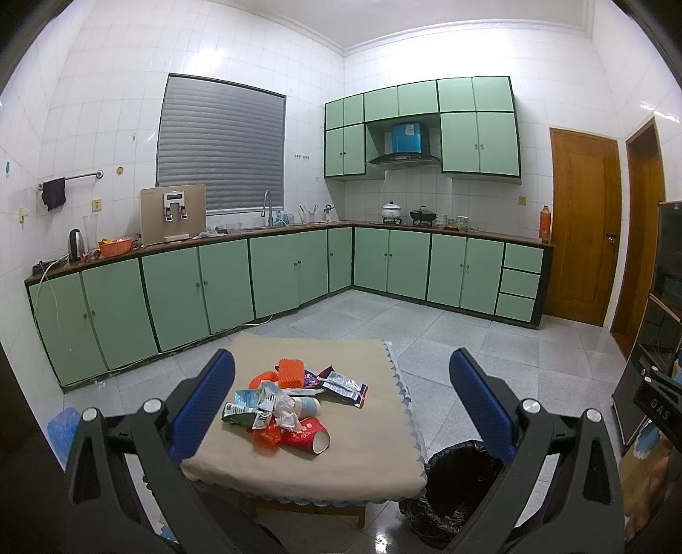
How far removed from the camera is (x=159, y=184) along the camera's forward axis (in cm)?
169.8

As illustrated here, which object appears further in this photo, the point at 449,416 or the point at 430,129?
the point at 430,129

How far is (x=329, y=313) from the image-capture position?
250.0 centimetres

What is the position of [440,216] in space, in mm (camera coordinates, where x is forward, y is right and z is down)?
(2465, 991, -635)

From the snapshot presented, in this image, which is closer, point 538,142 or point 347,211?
point 538,142

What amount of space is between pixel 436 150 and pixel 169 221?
2812 mm

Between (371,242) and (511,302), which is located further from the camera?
(371,242)

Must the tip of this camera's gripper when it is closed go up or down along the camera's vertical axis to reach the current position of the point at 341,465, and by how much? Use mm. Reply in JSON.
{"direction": "down", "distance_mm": 322}

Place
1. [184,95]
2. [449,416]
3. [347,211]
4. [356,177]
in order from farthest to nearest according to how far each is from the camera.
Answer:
[347,211] > [356,177] > [184,95] > [449,416]

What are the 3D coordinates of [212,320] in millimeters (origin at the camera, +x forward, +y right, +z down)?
(1806, -992, 313)

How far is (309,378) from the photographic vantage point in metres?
0.666

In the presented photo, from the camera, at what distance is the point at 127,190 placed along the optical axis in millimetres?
1466

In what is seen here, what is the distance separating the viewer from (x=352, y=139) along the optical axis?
2860 millimetres

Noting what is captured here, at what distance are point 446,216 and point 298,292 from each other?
1.646 m

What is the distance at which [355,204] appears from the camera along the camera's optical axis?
352.4 centimetres

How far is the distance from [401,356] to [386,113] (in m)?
2.525

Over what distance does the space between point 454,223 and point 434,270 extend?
52.5 cm

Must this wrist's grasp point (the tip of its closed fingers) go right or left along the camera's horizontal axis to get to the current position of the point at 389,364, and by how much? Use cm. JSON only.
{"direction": "right", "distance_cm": 14.3}

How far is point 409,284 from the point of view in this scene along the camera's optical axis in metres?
2.707

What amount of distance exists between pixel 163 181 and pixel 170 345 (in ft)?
4.394

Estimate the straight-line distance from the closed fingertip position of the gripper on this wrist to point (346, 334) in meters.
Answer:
1.991

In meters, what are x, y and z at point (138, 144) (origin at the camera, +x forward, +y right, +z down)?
(1.435, -1.672, -1.109)

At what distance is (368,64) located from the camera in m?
2.844

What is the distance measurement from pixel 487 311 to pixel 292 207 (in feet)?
7.811

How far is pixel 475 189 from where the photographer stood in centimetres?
251.1

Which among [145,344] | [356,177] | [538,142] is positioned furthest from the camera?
[356,177]

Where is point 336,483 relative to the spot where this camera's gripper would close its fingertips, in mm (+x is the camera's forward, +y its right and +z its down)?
(240, -10, 335)
